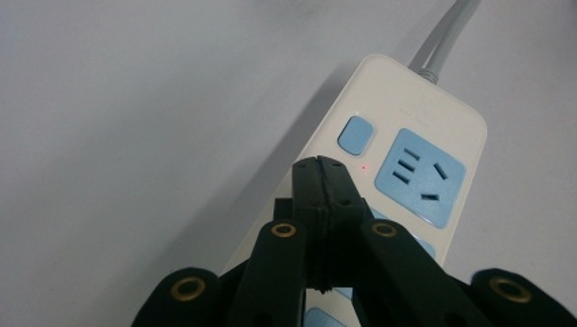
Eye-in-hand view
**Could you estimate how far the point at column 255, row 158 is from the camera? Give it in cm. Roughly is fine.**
About 15 cm.

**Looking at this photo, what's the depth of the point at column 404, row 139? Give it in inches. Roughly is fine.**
About 5 in.

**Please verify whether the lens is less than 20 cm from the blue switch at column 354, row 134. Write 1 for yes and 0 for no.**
1

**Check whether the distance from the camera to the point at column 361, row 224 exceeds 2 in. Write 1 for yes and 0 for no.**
1

